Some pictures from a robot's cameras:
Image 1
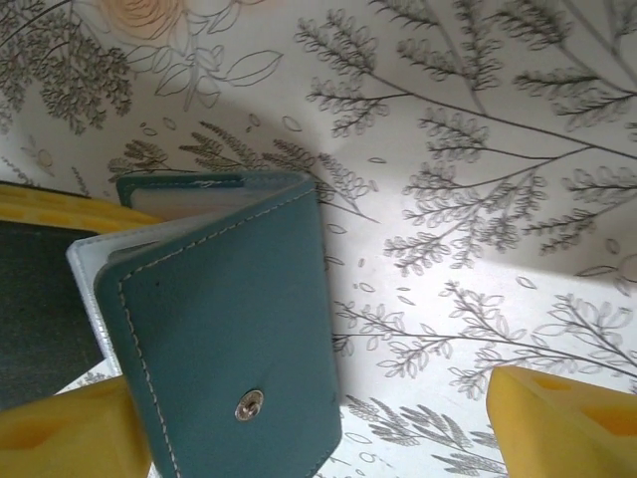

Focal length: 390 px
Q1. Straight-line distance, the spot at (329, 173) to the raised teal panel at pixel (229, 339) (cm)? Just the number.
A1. 6.0

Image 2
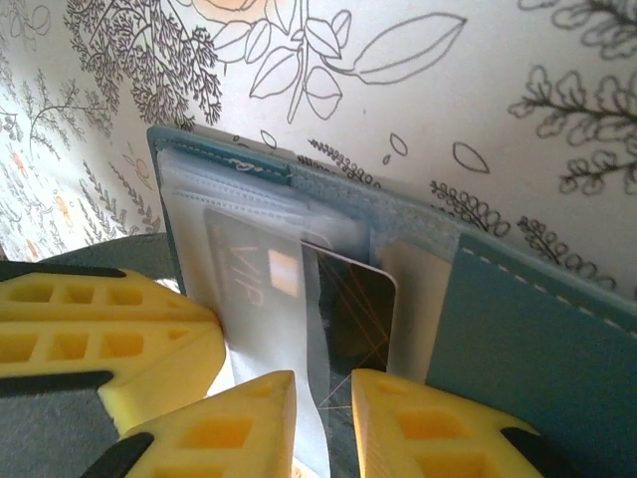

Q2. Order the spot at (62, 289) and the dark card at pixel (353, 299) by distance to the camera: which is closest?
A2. dark card at pixel (353, 299)

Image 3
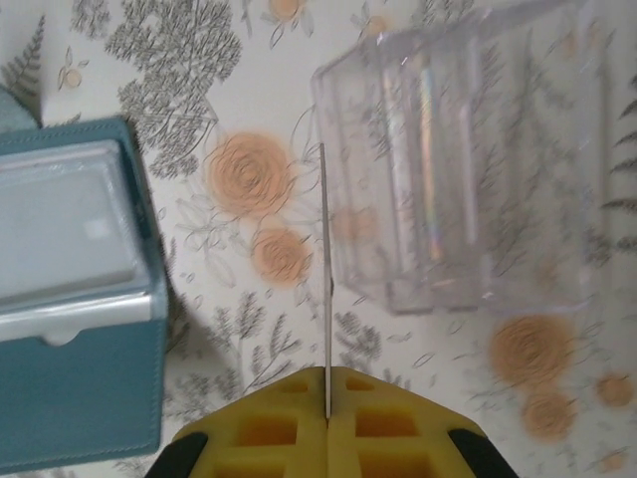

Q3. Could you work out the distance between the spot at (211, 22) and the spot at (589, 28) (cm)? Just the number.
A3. 17.1

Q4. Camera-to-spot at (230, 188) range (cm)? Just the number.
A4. 18.8

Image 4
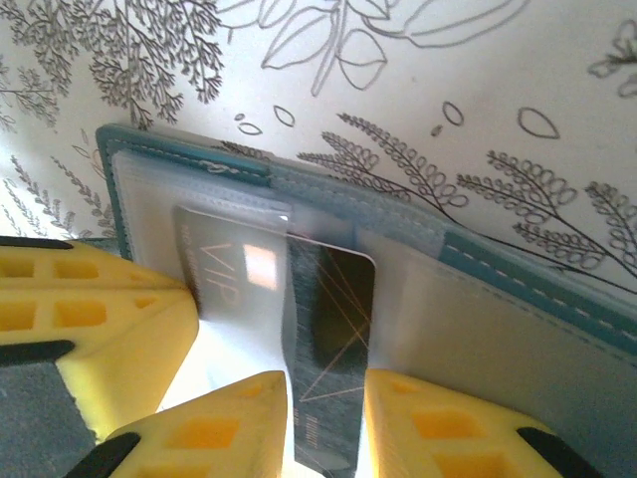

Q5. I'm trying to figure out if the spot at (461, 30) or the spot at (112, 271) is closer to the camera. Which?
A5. spot at (461, 30)

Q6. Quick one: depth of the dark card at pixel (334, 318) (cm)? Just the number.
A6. 9.1

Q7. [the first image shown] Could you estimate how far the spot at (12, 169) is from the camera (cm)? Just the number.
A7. 17.8

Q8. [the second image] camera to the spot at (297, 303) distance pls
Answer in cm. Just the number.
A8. 9.2

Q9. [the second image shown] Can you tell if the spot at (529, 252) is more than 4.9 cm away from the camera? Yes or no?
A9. Yes.

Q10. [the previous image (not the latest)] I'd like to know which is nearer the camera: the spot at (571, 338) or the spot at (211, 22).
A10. spot at (211, 22)

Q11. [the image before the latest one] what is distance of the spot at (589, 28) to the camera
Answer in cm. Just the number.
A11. 17.5

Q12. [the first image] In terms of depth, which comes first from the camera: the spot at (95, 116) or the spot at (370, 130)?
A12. spot at (370, 130)

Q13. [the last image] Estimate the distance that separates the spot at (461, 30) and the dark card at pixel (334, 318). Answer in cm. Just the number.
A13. 6.2

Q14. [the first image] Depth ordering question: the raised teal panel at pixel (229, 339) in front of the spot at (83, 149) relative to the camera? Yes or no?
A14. Yes.

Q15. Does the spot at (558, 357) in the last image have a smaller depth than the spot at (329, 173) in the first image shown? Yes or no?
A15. Yes.

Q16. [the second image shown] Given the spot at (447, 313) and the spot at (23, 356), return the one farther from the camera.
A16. spot at (23, 356)

